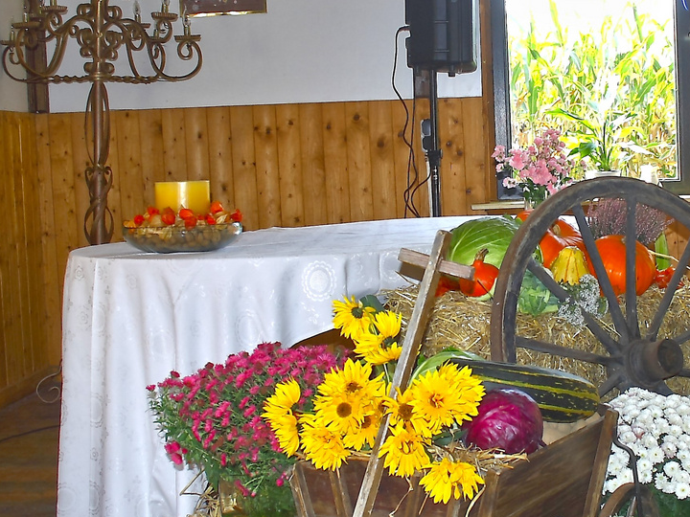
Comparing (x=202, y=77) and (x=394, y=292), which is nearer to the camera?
(x=394, y=292)

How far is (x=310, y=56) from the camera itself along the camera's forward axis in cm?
528

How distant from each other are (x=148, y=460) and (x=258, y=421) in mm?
868

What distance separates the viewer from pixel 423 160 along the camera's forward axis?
522 centimetres

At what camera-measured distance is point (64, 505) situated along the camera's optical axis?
3085mm

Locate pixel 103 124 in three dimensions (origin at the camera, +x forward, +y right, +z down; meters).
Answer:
(4.87, -1.05, -0.59)

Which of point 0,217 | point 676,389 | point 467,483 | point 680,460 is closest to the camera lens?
point 467,483

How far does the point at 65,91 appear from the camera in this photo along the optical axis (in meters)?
5.44

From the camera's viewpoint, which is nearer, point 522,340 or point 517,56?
point 522,340

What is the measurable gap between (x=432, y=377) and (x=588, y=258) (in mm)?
774

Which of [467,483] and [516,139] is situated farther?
[516,139]

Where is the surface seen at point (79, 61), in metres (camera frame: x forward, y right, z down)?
(5.36, -1.27, -0.96)

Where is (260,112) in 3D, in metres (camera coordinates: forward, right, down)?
(5.31, -0.41, -0.72)

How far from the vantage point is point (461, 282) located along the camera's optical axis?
2877 mm

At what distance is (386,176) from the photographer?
525 cm

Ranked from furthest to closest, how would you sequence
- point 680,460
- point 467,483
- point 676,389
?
point 676,389, point 680,460, point 467,483

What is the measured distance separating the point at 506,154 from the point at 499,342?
1208mm

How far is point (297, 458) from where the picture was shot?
2042 mm

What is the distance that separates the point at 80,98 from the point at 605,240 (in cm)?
346

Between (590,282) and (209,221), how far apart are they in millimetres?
1046

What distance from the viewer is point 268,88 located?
531 centimetres

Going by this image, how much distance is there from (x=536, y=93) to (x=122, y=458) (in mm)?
3119

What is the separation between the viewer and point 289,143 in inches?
209
